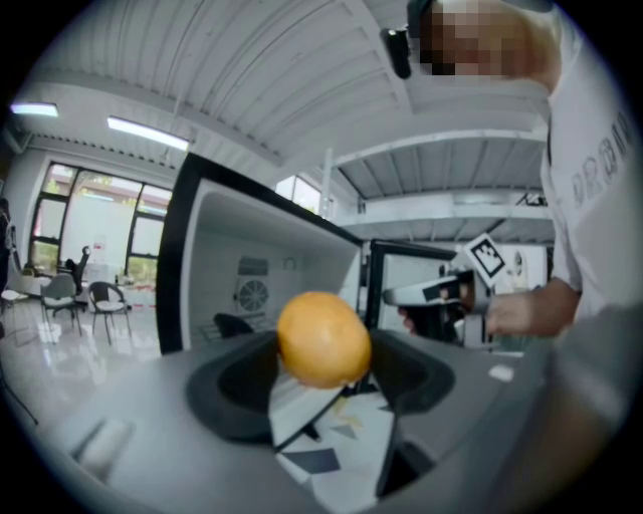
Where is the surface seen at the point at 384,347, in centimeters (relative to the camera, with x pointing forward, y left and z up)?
(7.3, -3.4, -5.0)

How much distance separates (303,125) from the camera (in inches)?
60.30

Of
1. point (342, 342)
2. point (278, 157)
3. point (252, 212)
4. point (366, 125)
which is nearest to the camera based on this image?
point (342, 342)

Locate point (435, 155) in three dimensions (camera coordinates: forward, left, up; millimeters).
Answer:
(663, -654, 595)

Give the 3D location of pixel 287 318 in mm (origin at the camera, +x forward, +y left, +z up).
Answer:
(95, 23, -41)

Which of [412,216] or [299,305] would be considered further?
[412,216]

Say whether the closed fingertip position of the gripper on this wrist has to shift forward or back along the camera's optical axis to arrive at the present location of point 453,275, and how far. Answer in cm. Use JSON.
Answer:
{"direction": "forward", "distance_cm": 5.9}

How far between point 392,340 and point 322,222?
0.22 metres

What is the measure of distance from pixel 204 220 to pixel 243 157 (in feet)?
8.91

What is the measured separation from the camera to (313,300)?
0.332ft

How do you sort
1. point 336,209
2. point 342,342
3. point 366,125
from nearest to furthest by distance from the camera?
point 342,342
point 366,125
point 336,209

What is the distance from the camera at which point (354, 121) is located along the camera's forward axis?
1.40m

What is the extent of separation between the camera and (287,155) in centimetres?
211.0

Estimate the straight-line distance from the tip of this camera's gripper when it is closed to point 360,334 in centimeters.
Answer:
3.0

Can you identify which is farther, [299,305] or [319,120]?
[319,120]

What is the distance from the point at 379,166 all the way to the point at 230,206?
102.4 cm

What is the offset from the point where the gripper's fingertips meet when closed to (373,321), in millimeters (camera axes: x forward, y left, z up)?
(252, -121, -113)

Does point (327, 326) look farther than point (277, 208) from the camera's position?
No

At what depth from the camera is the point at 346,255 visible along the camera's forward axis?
1.375 ft

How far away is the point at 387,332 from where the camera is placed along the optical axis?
79 millimetres

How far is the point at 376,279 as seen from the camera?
37.4 centimetres

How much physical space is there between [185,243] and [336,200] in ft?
20.03

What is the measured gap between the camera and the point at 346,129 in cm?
150.4

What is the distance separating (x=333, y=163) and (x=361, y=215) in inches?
17.78

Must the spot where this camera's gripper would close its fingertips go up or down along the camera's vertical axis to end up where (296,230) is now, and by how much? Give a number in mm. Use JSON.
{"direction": "up", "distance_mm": 99}

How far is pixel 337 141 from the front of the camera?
1.64 metres

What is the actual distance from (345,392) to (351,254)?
40.4 cm
